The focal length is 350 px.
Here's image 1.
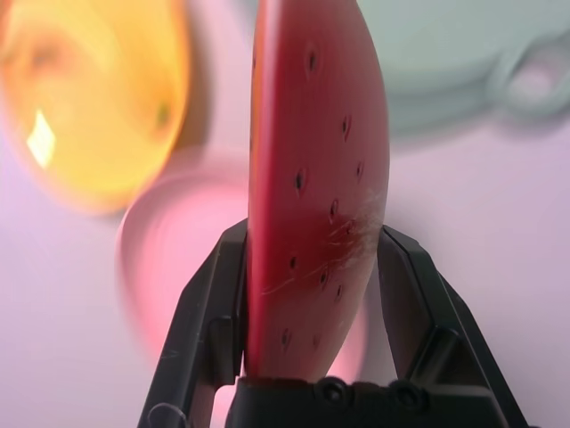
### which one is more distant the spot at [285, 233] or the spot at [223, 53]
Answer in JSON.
{"result": "spot at [223, 53]"}

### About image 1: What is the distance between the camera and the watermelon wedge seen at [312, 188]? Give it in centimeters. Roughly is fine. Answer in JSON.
{"result_cm": 8}

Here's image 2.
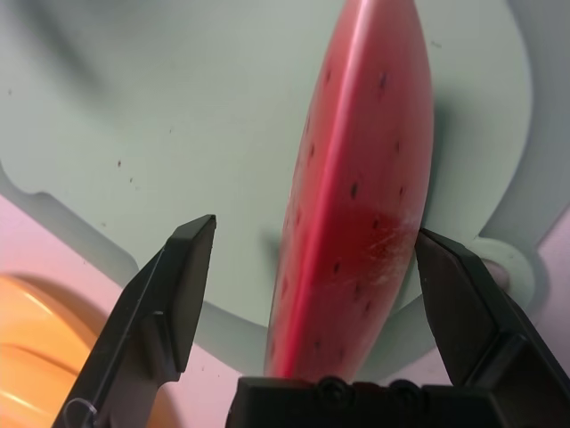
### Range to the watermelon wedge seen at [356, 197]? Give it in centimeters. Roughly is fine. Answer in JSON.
{"result_cm": 8}

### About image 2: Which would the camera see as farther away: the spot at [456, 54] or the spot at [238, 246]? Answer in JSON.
{"result": "spot at [238, 246]"}

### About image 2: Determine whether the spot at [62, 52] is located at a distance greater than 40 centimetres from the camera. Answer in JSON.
{"result": false}

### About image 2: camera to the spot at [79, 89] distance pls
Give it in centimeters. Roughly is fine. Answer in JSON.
{"result_cm": 17}

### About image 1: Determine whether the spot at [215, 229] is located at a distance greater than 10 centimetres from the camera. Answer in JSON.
{"result": true}

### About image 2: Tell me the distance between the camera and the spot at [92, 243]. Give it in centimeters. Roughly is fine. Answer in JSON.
{"result_cm": 20}

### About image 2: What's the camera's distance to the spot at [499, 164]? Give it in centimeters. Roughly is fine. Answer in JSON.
{"result_cm": 12}

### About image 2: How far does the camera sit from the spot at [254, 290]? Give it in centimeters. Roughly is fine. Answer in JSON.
{"result_cm": 17}

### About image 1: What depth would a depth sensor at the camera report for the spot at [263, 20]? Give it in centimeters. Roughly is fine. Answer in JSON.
{"result_cm": 7}

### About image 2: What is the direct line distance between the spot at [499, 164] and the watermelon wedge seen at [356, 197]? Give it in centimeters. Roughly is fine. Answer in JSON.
{"result_cm": 7}

